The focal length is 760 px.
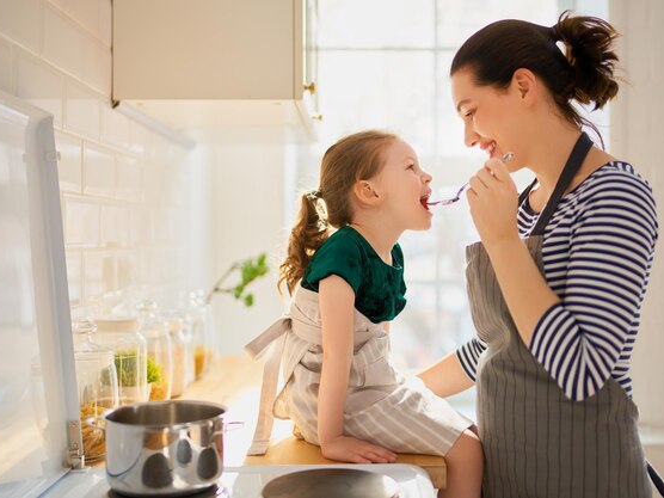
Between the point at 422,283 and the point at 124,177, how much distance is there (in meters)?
1.34

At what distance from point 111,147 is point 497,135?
826 mm

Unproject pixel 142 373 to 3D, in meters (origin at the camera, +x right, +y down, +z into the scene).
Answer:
(-0.35, 0.23, 1.41)

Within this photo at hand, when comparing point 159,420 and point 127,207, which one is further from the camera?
point 127,207

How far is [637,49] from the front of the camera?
2486 mm

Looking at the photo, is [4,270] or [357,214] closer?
[4,270]

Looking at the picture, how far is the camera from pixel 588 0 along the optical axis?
263 centimetres

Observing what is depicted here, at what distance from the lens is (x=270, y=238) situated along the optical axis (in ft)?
8.95

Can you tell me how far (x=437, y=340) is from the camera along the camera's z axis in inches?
108

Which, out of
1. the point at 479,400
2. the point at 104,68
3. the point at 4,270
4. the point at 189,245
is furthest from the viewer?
the point at 189,245

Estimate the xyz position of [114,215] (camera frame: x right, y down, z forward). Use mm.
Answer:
(-473, -73, 1640)

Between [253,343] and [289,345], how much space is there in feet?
0.23

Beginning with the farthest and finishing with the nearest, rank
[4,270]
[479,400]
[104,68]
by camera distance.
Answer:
[104,68]
[479,400]
[4,270]

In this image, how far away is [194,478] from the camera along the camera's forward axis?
3.01 ft

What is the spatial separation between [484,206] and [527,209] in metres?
0.30

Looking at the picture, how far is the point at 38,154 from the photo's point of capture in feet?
3.71

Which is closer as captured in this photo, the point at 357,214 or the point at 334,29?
the point at 357,214

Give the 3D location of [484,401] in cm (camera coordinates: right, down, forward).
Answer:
(25, 25, 126)

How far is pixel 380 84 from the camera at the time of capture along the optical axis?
277 centimetres

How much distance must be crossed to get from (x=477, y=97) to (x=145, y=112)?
86 cm

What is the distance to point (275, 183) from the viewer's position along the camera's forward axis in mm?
2721

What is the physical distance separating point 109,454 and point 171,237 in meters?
1.32

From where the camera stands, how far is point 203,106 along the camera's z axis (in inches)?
67.3
